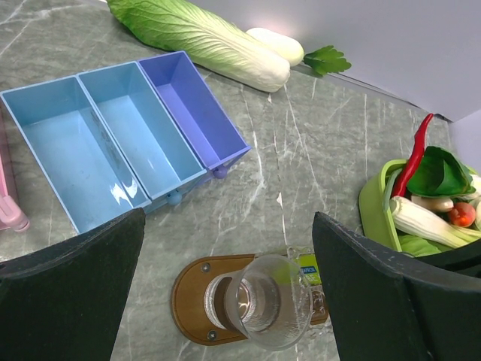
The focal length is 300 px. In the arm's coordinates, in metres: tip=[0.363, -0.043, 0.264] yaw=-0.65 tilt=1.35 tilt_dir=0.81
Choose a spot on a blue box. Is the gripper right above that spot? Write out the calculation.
Blue box: pixel (161, 144)
Where the gripper would land: (145, 275)
Gap right in the picture ≈ -0.006 m (measured parallel to the ground, though from here the point appears right of the landing spot)
Gap up in the picture ≈ 0.170 m
Picture right, in the arm's axes = (cos(yaw), sin(yaw)) = (cos(-0.65), sin(-0.65)) = (0.796, -0.605)
Picture up, in the arm's axes = (-sin(yaw), cos(yaw)) = (0.605, 0.796)
Move = gap right × picture right + gap up × picture up = -0.006 × (0.796, -0.605) + 0.170 × (0.605, 0.796) = (0.098, 0.139) m
Goal = tip + move = (0.363, -0.043) + (0.098, 0.139) = (0.461, 0.096) m
Distance to move = √(0.098² + 0.139²) = 0.170 m
Lined up (within 0.02 m)? 0.170 ≥ 0.02, so no
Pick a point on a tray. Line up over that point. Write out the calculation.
Tray: pixel (192, 297)
Where the gripper would land: (145, 275)
Gap right in the picture ≈ 0.052 m
Gap up in the picture ≈ -0.024 m
Picture right, in the arm's axes = (cos(yaw), sin(yaw)) = (cos(-0.65), sin(-0.65)) = (0.796, -0.605)
Picture up, in the arm's axes = (-sin(yaw), cos(yaw)) = (0.605, 0.796)
Move = gap right × picture right + gap up × picture up = 0.052 × (0.796, -0.605) + (-0.024) × (0.605, 0.796) = (0.027, -0.051) m
Goal = tip + move = (0.363, -0.043) + (0.027, -0.051) = (0.390, -0.094) m
Distance to move = √(0.027² + (-0.051)²) = 0.058 m
Lined up to begin with (within 0.02 m)? 0.058 ≥ 0.02, so no
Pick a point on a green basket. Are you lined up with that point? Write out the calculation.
Green basket: pixel (373, 211)
Where the gripper would land: (145, 275)
Gap right in the picture ≈ 0.353 m
Gap up in the picture ≈ 0.122 m
Picture right, in the arm's axes = (cos(yaw), sin(yaw)) = (cos(-0.65), sin(-0.65)) = (0.796, -0.605)
Picture up, in the arm's axes = (-sin(yaw), cos(yaw)) = (0.605, 0.796)
Move = gap right × picture right + gap up × picture up = 0.353 × (0.796, -0.605) + 0.122 × (0.605, 0.796) = (0.355, -0.116) m
Goal = tip + move = (0.363, -0.043) + (0.355, -0.116) = (0.718, -0.159) m
Distance to move = √(0.355² + (-0.116)²) = 0.373 m
Lined up (within 0.02 m)? 0.373 ≥ 0.02, so no
